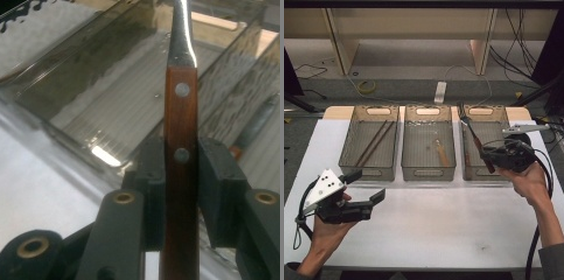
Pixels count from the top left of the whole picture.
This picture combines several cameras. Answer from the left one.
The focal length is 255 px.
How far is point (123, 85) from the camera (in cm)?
35.4
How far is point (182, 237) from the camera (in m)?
0.084
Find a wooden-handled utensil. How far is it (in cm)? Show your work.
Location: (181, 146)
Edge pixels: (165, 140), (196, 140)
Apparent span = 196 - 165 = 31 px
Physical span: about 1.1 cm
Depth = focal length * physical span / apparent span = 255 * 1.1 / 31 = 9.0 cm
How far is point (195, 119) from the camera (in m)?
0.087
